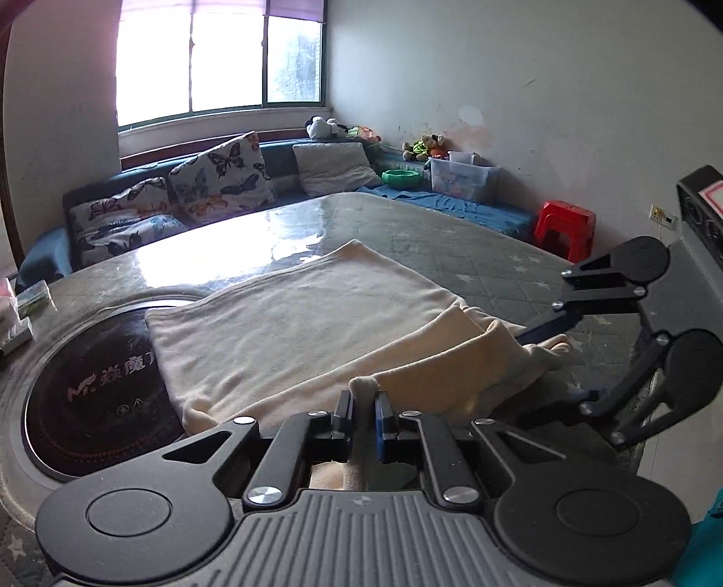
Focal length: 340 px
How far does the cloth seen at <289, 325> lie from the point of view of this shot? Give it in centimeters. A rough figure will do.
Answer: 30 cm
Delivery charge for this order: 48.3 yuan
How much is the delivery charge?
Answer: The delivery charge is 48.3 yuan.
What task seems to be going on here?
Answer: Two grippers seem to be folding a piece of cream fabric on a table.
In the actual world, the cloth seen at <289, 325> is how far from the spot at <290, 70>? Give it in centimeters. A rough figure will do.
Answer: 336 cm
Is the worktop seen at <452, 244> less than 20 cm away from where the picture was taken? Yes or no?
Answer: no
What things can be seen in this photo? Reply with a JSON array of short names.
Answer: ["black gripper", "second gripper", "cream cloth", "table", "round black panel", "sofa", "cushions", "window", "soft toys", "green basin", "clear plastic box", "red stool", "wall socket"]
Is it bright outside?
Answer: Yes, it is bright outside.
